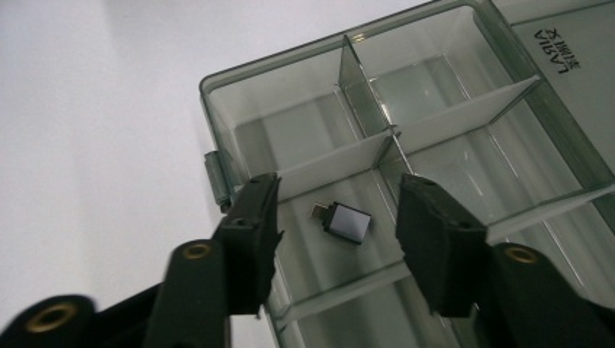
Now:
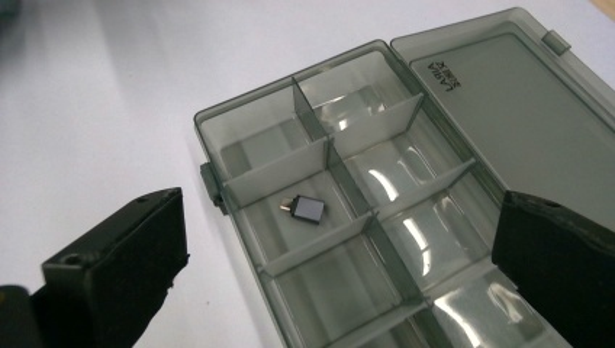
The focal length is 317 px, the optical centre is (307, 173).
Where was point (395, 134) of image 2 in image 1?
[474, 127]
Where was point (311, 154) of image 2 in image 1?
[364, 151]
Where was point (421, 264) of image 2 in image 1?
hidden
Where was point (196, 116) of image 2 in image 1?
[203, 82]
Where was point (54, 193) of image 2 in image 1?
[19, 166]
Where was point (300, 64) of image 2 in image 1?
[349, 18]
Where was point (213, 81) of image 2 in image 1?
[232, 33]
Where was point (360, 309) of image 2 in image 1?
out of view
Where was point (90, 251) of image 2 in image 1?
on the gripper
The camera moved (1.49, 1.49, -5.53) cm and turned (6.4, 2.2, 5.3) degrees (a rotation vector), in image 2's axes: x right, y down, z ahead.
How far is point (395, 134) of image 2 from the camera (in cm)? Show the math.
Same point in image 1: (474, 127)
Lens distortion: small
Corrected for the turn = (474, 127) rotated by (-6.4, -2.2, -5.3) degrees = (454, 149)
Parallax in x = 454 - 395 = 59 px
Pixels from centre = 454 - 307 = 147 px
Depth = (focal length * move right - pixels from centre * move ahead) / parallax = (317 * 1.49 - 147 * (-5.53)) / 59 = (472.33 - (-812.91)) / 59 = 1285.24 / 59 = 21.8 cm
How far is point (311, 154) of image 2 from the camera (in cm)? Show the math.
Same point in image 1: (364, 151)
Lens distortion: small
Corrected for the turn = (364, 151) rotated by (-6.4, -2.2, -5.3) degrees = (351, 182)
Parallax in x = 351 - 311 = 40 px
Pixels from centre = 351 - 307 = 44 px
Depth = (focal length * move right - pixels from centre * move ahead) / parallax = (317 * 1.49 - 44 * (-5.53)) / 40 = (472.33 - (-243.32)) / 40 = 715.65 / 40 = 17.9 cm
